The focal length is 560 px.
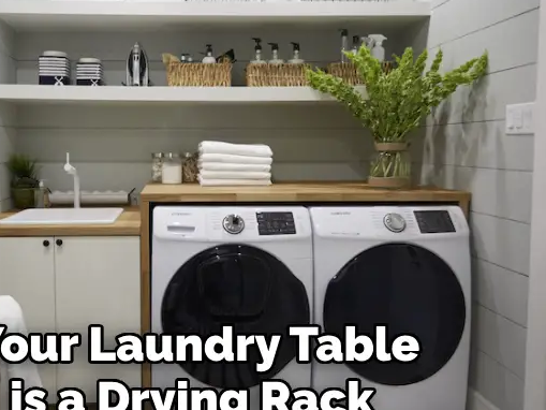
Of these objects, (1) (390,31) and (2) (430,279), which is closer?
(2) (430,279)

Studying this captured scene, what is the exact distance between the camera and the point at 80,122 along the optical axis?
278 cm

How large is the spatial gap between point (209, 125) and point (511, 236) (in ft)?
4.89

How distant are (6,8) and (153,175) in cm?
101

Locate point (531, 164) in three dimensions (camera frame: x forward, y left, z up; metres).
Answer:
(1.96, -0.82, 0.13)

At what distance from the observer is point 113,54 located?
280 cm

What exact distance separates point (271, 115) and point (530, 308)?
151 centimetres

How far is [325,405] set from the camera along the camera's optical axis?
2.23 m

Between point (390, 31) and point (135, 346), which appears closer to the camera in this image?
point (135, 346)

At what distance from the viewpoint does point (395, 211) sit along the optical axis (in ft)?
7.40

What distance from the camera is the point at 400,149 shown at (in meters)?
2.43

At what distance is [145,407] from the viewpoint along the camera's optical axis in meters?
2.23

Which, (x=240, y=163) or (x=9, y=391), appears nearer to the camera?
(x=9, y=391)

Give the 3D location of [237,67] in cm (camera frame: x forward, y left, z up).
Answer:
(290, 19, 71)

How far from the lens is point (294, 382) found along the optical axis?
2.20 meters

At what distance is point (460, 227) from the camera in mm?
2264

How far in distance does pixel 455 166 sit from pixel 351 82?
60cm

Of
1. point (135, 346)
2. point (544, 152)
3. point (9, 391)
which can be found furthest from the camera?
point (135, 346)

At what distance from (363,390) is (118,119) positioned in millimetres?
1710

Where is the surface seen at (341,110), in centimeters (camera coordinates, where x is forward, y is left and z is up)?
(298, -34, 49)

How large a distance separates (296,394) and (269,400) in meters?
0.11

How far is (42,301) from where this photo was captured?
214cm

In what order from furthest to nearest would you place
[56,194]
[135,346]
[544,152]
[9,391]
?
[56,194]
[135,346]
[544,152]
[9,391]
